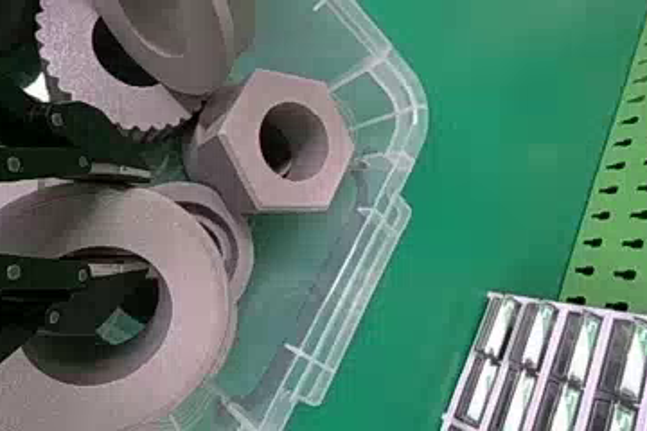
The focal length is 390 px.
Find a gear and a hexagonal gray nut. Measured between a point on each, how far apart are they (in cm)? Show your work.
Gear: pixel (96, 76), depth ≈ 23.3 cm
Hexagonal gray nut: pixel (248, 157), depth ≈ 22.9 cm
Offset in the image plane ≈ 10.6 cm
Depth offset = 23.3 - 22.9 = 0.4 cm
Distance = √(offset in the image plane² + depth offset²) = √(10.6² + 0.4²) = 10.6 cm
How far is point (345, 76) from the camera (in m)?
0.26
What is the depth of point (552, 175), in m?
0.58
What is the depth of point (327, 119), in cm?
26.0
